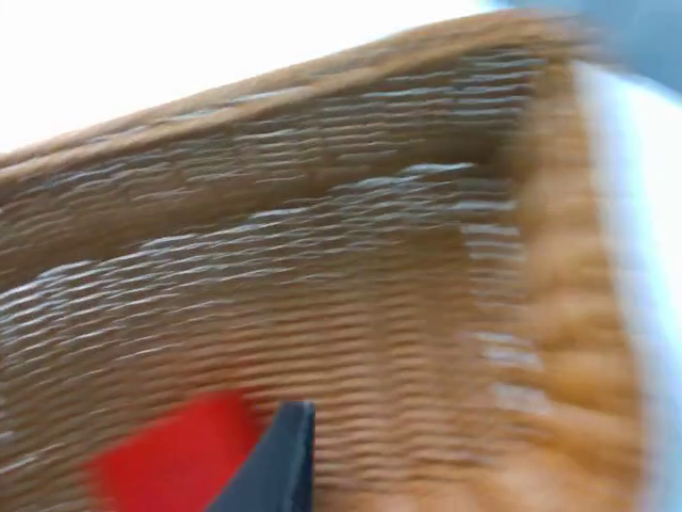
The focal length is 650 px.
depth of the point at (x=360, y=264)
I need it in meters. 0.373 meters
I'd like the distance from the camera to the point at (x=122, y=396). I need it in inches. 14.3 inches
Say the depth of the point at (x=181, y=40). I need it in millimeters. 449 millimeters
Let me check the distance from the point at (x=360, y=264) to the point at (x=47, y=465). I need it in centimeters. 20.4 centimeters
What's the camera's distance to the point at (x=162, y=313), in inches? 14.6 inches
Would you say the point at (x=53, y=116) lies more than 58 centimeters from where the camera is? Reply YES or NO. NO
